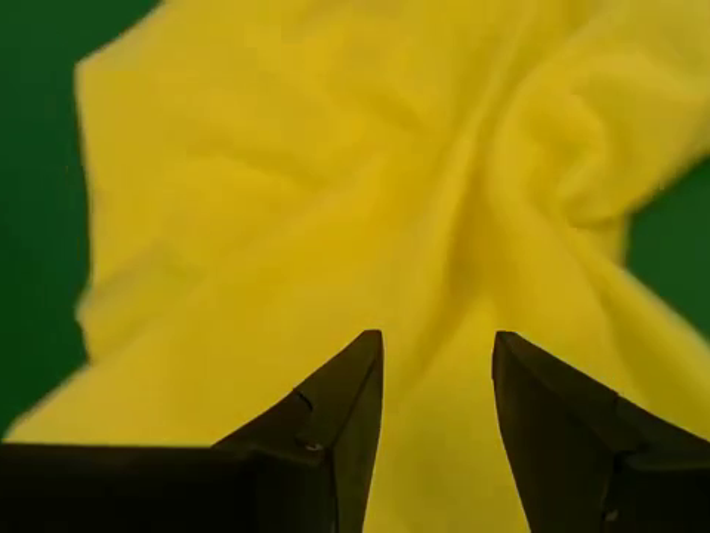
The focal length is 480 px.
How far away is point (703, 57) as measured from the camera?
0.16 m

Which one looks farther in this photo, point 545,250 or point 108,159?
point 108,159

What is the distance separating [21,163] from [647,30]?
28.8 cm

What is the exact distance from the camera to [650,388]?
0.487 feet

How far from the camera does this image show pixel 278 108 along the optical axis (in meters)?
0.21

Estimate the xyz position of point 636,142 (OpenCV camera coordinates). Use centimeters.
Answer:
(10.0, -4.4, 16.4)

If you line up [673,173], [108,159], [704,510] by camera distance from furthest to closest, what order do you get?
[108,159] → [673,173] → [704,510]

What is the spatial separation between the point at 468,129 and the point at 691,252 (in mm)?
90

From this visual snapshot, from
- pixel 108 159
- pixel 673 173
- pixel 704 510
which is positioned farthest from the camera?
pixel 108 159

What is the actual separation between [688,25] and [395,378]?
166mm

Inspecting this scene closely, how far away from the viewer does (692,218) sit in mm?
161

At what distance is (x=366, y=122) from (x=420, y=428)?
123 mm

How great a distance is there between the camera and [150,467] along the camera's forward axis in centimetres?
3.6

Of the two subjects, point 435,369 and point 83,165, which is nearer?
point 435,369

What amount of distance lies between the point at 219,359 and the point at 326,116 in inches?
4.29

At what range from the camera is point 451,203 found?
0.18m

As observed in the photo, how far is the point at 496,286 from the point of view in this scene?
0.17 metres

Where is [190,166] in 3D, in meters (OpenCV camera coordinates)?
(-0.073, -0.044, 0.218)

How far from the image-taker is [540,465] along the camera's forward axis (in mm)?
76

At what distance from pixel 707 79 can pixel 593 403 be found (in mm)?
153

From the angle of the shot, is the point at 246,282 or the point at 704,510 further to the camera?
the point at 246,282

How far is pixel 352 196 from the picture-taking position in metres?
0.19

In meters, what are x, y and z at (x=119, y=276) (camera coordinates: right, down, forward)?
(-0.104, 0.004, 0.215)
